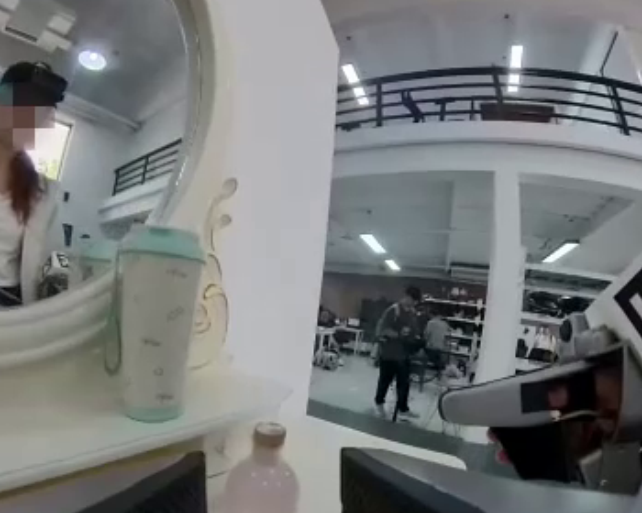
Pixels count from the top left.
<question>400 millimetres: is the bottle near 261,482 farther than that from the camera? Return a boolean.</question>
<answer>false</answer>
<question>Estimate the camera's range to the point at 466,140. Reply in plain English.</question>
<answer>The distance from the camera to the point at 466,140 is 2459 millimetres.</answer>
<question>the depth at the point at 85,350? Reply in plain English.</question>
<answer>The point at 85,350 sits 209 millimetres from the camera.</answer>
